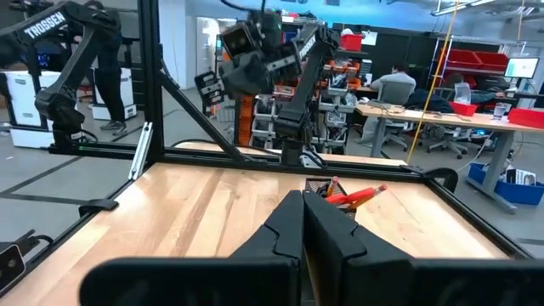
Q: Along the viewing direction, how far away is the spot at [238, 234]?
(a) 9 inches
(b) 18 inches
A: b
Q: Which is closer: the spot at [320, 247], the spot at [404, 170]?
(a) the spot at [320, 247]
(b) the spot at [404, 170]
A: a
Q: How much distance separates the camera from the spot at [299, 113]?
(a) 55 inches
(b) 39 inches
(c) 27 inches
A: c
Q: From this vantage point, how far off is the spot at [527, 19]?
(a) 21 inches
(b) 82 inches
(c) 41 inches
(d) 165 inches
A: d
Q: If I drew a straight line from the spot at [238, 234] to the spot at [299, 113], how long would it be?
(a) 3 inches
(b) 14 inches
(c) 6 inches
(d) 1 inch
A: b
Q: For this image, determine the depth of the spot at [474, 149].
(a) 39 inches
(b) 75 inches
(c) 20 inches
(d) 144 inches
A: d
